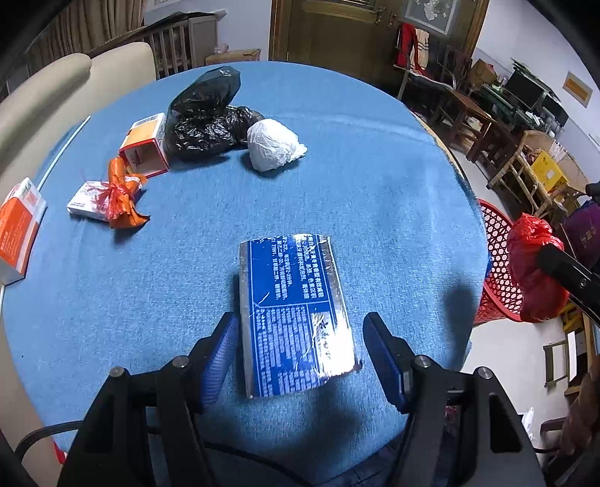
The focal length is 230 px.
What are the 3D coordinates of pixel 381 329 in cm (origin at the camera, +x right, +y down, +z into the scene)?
(3.6, 3.2, 9.4)

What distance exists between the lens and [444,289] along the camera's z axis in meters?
0.17

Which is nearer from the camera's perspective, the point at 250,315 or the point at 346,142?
the point at 250,315

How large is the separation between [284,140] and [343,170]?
0.07m

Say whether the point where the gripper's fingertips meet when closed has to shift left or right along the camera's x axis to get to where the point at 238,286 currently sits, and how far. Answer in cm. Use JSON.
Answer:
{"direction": "left", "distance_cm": 4.2}

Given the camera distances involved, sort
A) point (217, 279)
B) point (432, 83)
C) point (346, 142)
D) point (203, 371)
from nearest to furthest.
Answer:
point (203, 371) → point (217, 279) → point (346, 142) → point (432, 83)

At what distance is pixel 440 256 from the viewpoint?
18.4 cm

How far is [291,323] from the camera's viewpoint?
0.10m

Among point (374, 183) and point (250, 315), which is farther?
point (374, 183)

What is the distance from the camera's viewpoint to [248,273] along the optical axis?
0.382 feet

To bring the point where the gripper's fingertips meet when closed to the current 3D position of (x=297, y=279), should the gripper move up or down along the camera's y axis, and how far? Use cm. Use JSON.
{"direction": "up", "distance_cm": 2.3}

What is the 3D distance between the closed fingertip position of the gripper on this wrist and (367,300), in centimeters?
5.8

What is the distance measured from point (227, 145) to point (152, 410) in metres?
0.23

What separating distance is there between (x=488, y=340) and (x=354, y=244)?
1.03 metres

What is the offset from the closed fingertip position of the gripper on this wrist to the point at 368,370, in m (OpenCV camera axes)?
(0.045, 0.039, 0.002)

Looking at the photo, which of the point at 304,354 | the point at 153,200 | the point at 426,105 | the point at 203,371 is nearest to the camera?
the point at 203,371

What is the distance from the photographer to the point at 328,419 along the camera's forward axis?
11.5 cm

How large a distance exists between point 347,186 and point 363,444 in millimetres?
219

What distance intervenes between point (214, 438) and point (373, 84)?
2.96 meters

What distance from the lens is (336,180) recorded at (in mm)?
218

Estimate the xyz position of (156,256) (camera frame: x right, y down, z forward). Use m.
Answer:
(-0.115, 0.000, 0.161)

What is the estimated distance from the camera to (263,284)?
0.11 m

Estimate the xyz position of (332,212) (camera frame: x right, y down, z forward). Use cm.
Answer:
(2.9, -3.9, 19.7)

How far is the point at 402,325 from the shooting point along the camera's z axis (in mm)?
151

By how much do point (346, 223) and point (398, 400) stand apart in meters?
0.15

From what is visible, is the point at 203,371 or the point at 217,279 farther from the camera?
the point at 217,279

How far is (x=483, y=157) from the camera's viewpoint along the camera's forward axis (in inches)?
56.11
